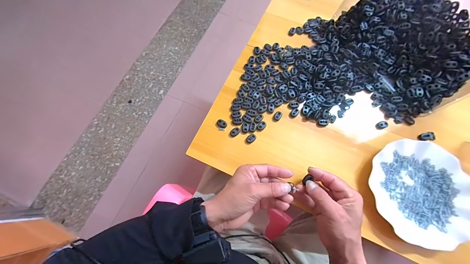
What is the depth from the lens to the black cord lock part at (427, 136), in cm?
41.2
